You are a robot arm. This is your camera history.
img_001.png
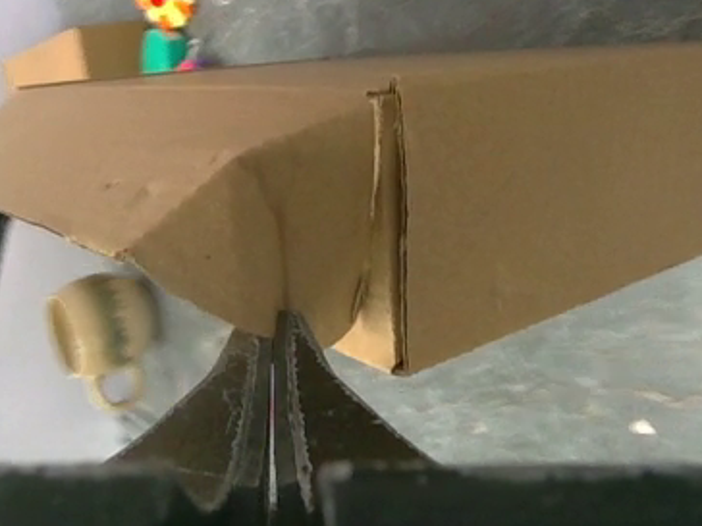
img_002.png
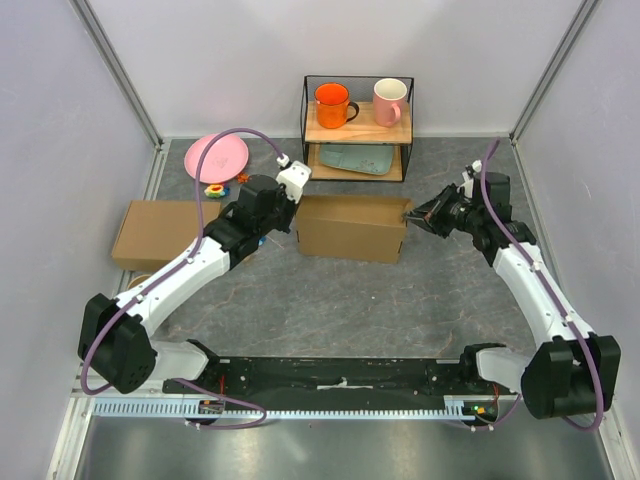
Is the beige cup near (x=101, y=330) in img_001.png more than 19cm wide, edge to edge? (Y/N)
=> N
